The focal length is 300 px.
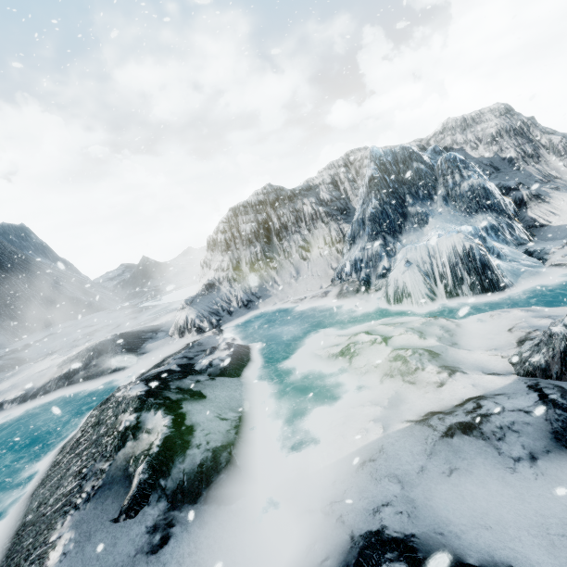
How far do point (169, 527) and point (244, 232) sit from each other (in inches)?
504

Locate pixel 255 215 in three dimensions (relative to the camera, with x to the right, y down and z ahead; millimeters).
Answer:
(-1470, -3536, 15503)

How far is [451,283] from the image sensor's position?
7754 millimetres

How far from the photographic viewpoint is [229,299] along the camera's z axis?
12741 mm

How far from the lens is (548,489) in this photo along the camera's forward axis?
2.78 m

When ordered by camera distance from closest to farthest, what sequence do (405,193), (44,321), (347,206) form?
1. (405,193)
2. (347,206)
3. (44,321)

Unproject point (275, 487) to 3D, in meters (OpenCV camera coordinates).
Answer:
(-0.10, 2.69, 3.86)

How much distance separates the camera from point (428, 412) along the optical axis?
13.4 feet

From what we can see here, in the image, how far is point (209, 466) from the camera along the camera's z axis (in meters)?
4.22

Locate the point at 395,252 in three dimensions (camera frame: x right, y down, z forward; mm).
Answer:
(4120, -1137, 10928)

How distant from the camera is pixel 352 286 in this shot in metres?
10.4

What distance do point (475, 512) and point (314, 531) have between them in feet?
5.29

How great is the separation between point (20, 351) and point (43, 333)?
584 centimetres

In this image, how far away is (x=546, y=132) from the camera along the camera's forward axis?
1392cm

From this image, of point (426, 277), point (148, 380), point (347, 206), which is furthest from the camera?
point (347, 206)

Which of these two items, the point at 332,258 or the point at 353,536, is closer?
the point at 353,536

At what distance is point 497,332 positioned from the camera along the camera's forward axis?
556 centimetres

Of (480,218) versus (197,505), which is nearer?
(197,505)

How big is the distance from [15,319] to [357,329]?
27.1 metres

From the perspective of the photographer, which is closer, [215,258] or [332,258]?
[332,258]

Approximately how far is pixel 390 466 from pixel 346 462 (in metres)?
0.60

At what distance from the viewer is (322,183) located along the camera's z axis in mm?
17220

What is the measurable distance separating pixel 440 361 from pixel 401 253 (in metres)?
4.81
